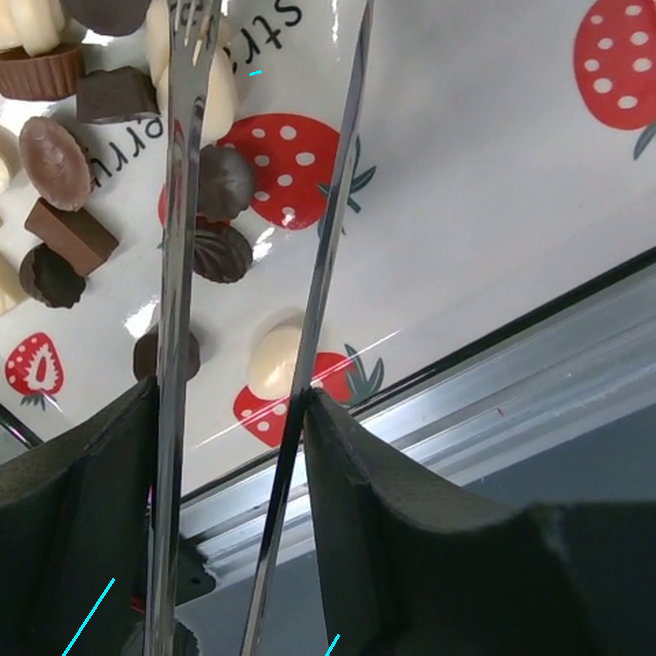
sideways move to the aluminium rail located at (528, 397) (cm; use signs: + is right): 15
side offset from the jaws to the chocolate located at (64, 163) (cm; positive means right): -7
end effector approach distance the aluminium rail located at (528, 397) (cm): 7
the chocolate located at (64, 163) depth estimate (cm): 21
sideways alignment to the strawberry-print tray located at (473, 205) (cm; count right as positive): 10
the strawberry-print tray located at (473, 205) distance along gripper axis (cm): 10
